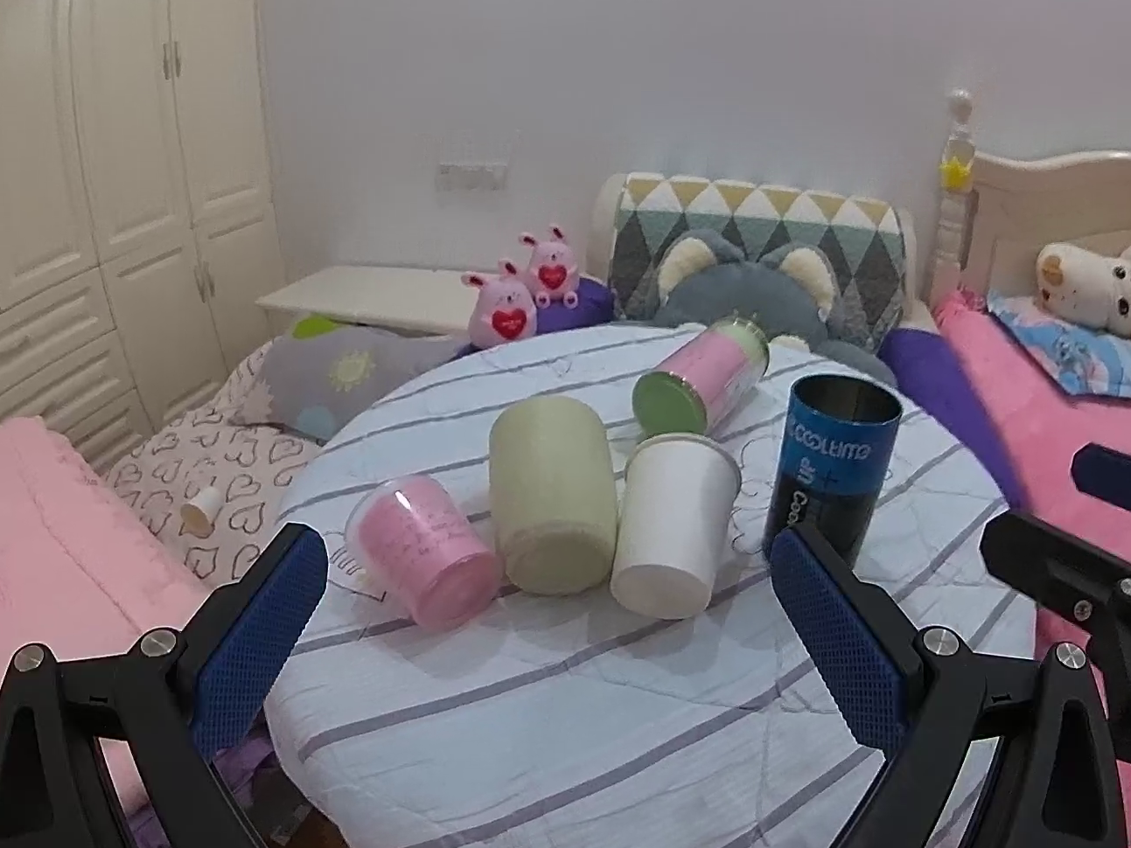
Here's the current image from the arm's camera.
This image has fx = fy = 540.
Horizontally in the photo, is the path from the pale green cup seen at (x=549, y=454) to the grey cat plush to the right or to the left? right
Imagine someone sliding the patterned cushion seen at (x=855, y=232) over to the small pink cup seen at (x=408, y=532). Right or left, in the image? left
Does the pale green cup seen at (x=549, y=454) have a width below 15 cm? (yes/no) Yes.
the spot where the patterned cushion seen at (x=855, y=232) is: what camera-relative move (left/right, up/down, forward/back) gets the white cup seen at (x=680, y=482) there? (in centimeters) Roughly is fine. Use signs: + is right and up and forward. (59, 36, 71)
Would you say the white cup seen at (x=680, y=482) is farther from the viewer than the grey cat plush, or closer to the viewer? closer
